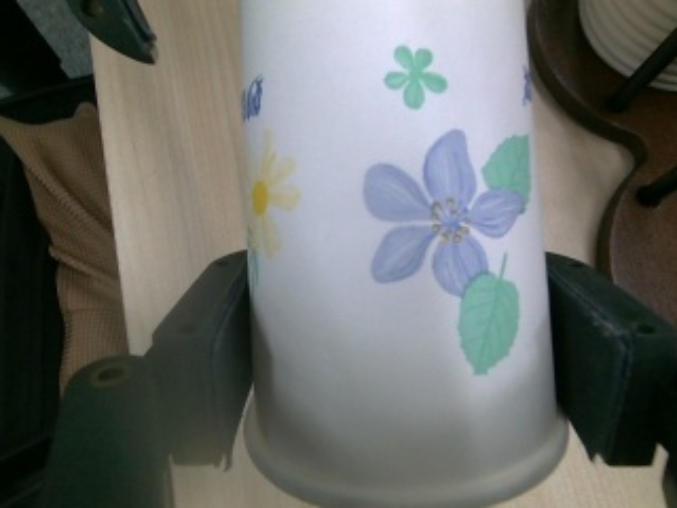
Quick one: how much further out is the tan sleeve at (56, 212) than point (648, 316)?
roughly 22.8cm
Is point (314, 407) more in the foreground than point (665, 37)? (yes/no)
yes
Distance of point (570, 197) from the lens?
roughly 17.4cm
